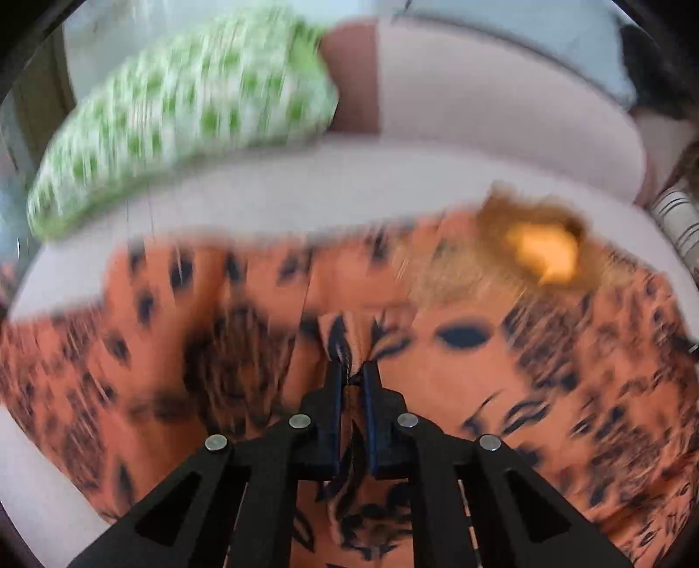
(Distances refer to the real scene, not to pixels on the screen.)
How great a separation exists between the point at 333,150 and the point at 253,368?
0.248 meters

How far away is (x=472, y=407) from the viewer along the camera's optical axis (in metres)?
0.111

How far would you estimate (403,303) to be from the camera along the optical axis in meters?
0.144

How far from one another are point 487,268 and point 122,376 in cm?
21.3

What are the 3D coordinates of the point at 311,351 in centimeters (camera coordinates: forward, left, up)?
(12.5, 1.8, -2.4)

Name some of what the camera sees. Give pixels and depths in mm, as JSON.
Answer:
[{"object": "green-and-white patterned pillow", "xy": [184, 118], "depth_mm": 222}]

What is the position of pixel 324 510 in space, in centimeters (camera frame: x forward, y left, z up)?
(8.5, 1.0, -8.5)

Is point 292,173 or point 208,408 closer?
point 208,408

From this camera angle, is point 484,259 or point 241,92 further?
point 241,92

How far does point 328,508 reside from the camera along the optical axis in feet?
0.281

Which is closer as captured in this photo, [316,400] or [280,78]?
[316,400]

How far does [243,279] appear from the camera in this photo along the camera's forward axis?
0.143 metres

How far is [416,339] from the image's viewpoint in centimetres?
13.1

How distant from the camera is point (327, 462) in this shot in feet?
0.223

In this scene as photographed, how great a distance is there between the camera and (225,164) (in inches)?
9.87

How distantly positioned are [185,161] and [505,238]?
0.363 metres

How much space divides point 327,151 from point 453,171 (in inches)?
5.36

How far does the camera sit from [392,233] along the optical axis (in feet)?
0.564
